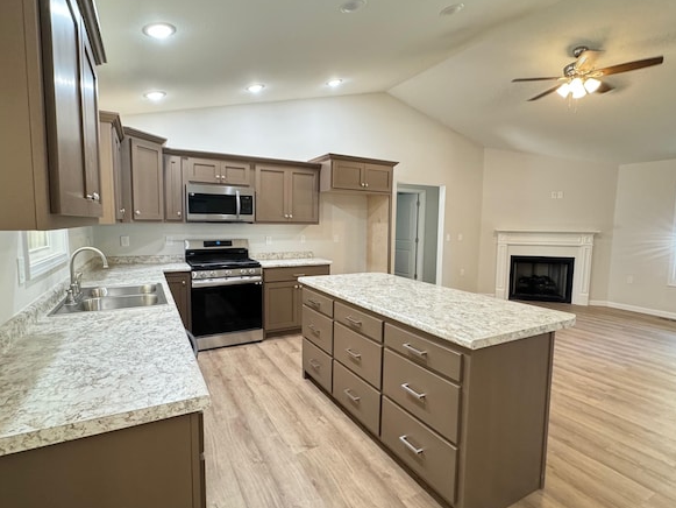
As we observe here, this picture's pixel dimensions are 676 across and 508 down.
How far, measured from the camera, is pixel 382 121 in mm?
5383

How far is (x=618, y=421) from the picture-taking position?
2.51 m

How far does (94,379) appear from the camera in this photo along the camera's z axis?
1064mm

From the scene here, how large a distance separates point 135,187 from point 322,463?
2913 millimetres

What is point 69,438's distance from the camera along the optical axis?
0.83m

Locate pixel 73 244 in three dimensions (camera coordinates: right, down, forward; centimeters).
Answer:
(-204, -8, 265)

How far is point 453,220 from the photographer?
20.7 feet

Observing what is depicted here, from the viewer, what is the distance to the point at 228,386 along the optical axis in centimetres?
292

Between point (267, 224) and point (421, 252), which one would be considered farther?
point (421, 252)

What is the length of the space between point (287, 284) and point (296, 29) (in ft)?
8.42

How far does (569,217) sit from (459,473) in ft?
20.2

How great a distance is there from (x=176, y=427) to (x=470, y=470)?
4.28 ft

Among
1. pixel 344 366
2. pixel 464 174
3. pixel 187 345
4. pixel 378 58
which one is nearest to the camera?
pixel 187 345

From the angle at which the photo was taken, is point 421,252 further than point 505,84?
Yes

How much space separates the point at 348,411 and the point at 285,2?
269 cm

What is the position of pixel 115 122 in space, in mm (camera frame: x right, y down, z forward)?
(-1699, -1000, 2631)

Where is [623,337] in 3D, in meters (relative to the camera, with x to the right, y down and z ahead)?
(3.61, 1.06, 4.44)

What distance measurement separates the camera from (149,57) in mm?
2406

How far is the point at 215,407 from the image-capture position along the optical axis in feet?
8.52

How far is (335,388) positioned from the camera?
8.33 feet

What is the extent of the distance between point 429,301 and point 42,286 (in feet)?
7.02

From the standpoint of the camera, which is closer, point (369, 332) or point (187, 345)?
point (187, 345)

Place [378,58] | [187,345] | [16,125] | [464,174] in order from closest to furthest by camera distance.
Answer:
[16,125], [187,345], [378,58], [464,174]
